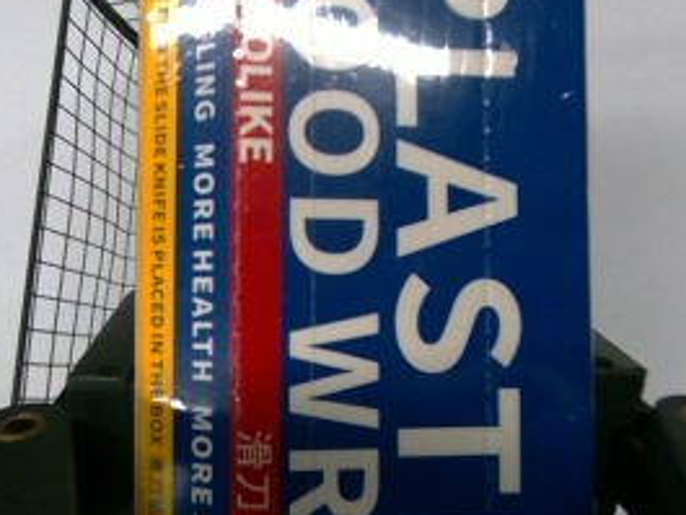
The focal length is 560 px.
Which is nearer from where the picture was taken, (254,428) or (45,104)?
(254,428)

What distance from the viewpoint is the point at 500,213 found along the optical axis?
6.4cm

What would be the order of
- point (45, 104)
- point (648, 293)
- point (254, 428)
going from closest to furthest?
point (254, 428) → point (648, 293) → point (45, 104)

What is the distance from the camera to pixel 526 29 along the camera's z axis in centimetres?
6.5

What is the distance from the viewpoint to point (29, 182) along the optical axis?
0.30 m

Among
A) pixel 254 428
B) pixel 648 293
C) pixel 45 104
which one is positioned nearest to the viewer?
pixel 254 428

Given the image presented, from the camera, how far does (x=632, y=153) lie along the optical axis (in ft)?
0.79

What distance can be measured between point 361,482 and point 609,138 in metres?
0.22

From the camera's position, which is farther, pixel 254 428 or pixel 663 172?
pixel 663 172

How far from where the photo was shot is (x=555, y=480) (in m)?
0.06

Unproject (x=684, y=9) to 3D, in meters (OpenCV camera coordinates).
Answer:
(0.138, -0.101, 0.247)

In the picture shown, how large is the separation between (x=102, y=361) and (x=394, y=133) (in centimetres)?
4.7

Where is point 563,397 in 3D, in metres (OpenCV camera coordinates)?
(0.024, 0.016, 0.064)

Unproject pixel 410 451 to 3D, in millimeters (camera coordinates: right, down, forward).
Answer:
(7, 21, 62)

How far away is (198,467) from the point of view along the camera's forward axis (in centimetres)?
6.0

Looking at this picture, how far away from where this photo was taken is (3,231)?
0.30m

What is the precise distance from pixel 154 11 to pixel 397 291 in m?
0.04

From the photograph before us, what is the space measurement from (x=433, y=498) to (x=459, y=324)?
1.9 cm

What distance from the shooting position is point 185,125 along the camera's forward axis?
0.204 ft

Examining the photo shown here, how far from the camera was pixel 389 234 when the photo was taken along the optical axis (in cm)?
6.3

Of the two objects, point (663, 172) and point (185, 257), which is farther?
point (663, 172)
